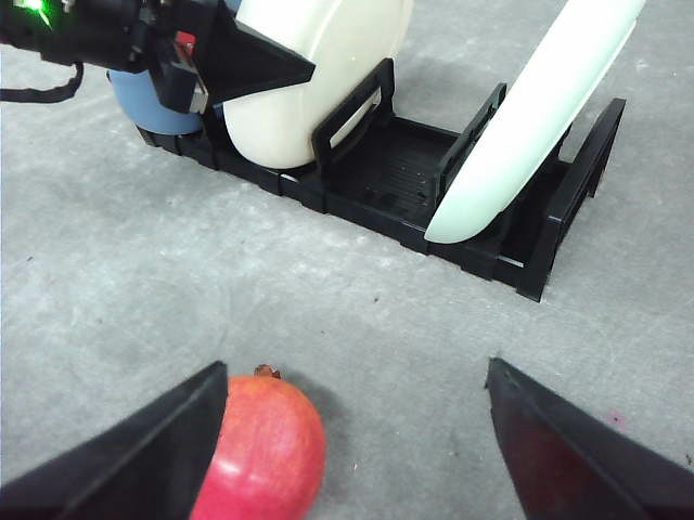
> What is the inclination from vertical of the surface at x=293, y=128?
about 9°
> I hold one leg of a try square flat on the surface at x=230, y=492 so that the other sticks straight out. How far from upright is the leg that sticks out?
about 35°
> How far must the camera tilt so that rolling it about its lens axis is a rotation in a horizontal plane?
about 39°
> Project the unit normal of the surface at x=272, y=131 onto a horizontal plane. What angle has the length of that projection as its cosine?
about 5°
